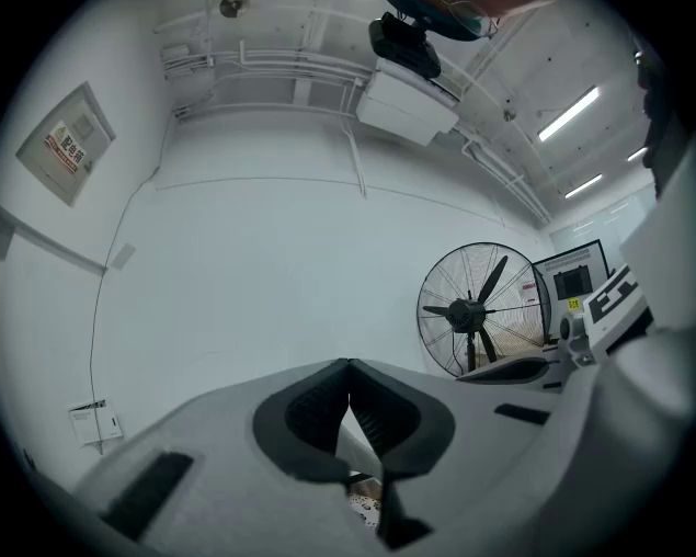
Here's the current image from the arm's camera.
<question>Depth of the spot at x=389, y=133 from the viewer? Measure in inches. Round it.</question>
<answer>Depth: 72 inches.</answer>
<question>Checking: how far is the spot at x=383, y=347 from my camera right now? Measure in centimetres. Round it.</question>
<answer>About 102 centimetres.</answer>
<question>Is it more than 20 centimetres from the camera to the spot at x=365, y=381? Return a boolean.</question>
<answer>false</answer>
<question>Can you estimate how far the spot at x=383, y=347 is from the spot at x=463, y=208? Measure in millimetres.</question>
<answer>Approximately 2025 millimetres.</answer>
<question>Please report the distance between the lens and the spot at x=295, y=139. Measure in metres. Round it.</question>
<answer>Close to 1.29 metres.</answer>
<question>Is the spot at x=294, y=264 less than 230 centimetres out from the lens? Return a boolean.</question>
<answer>true</answer>
